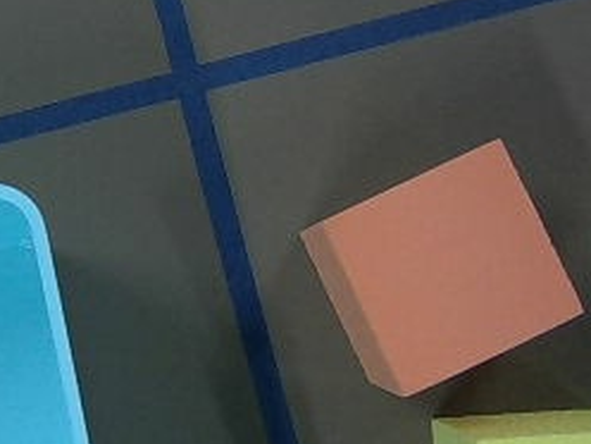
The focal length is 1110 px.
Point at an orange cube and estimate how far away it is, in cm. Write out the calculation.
Pixel: (444, 273)
Opposite edges: (400, 184), (483, 358)
Size in the image = sqrt((483 - 400)^2 + (358 - 184)^2) = 193 px
Physical size: about 6.0 cm
Distance from the camera = focal length * physical size / size in the image = 1110 * 6.0 / 193 = 34.5 cm
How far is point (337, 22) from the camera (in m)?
0.412
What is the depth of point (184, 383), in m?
0.407
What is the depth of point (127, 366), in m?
0.408
